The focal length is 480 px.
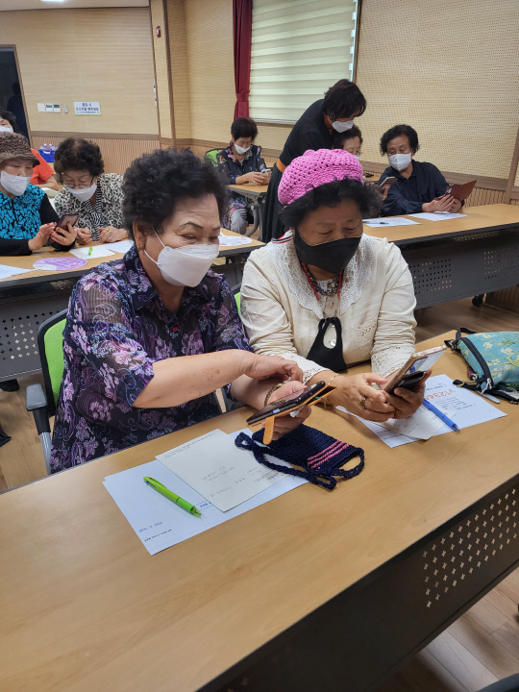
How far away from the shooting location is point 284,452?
1.06 m

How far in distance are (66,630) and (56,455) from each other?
0.71m

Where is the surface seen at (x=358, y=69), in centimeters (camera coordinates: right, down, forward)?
(104, -288, 495)

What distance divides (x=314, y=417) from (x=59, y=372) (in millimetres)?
756

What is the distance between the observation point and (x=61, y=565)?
30.5 inches

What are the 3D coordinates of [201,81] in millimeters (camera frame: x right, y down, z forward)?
(-920, -4192, 7527)

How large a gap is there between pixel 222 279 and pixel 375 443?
0.62m

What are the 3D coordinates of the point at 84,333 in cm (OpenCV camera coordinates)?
(-40, -3, 109)

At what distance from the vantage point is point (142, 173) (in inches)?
46.6

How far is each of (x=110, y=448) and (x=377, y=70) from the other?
4.90 meters

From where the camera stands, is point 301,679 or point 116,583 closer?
point 116,583

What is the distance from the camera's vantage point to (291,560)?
791 millimetres

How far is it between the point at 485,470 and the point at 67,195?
284 centimetres

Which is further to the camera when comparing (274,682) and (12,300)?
(12,300)

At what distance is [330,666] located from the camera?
0.92 m

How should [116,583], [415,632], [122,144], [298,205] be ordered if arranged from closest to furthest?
[116,583] → [415,632] → [298,205] → [122,144]

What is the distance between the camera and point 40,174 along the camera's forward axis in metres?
5.46

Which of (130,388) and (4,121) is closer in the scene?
(130,388)

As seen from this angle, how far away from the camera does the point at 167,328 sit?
49.3 inches

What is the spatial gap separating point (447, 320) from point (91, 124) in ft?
24.4

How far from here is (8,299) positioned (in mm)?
2332

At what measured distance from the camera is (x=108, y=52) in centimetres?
795

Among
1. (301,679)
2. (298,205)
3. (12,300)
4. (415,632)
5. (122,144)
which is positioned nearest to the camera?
(301,679)
